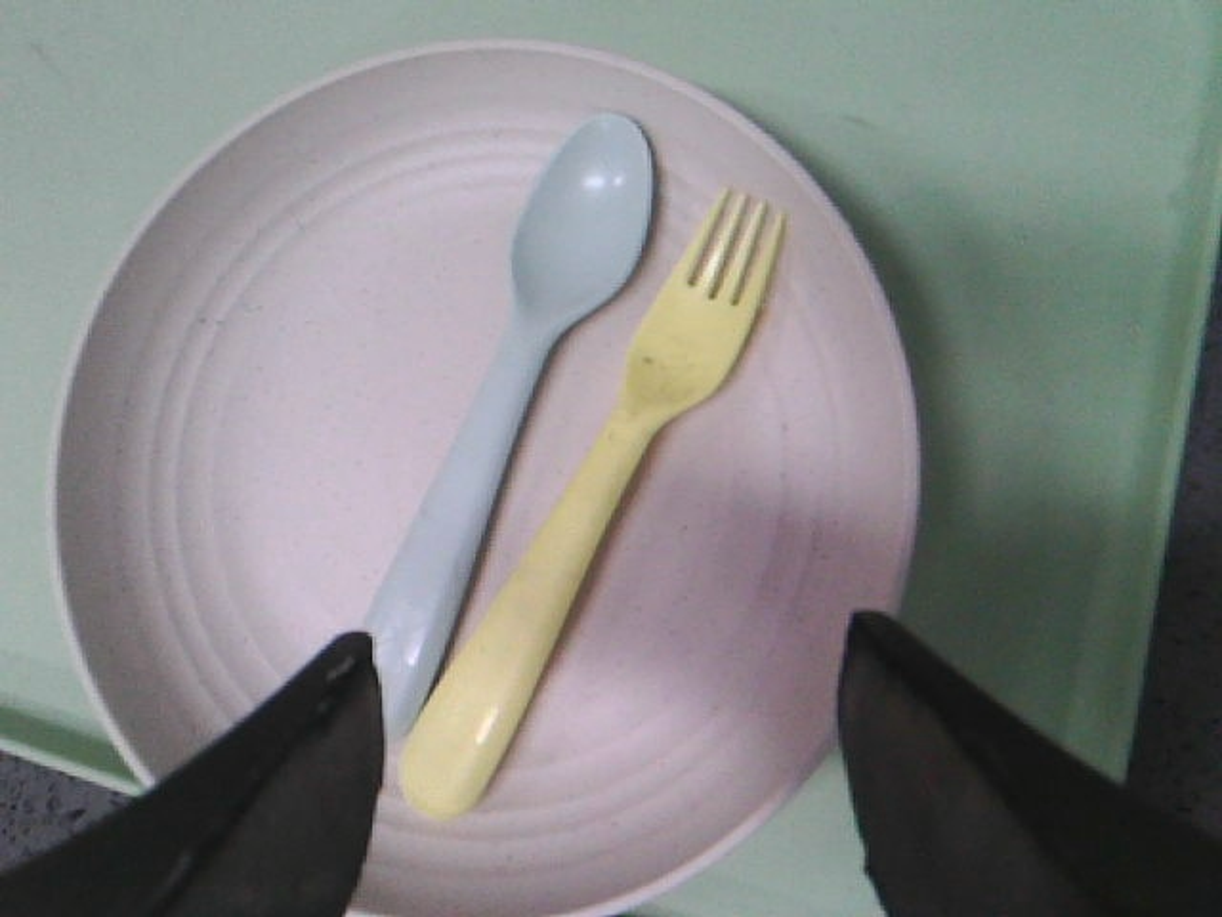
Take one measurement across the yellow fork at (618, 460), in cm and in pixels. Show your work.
Real span ≈ 15.9 cm
Opposite edges: (416, 807), (766, 208)
Apparent span = √((766 − 416)² + (807 − 208)²) = 694 px
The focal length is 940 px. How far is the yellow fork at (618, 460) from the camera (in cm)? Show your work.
Distance from the camera = focal length × real span / apparent span = 940 × 15.9 / 694 = 21.5 cm
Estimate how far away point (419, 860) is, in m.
0.206
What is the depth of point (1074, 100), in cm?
23.0
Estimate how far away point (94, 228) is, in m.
0.264
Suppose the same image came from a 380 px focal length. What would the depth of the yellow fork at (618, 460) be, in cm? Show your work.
Distance from the camera = focal length × real span / apparent span = 380 × 15.9 / 694 = 8.7 cm
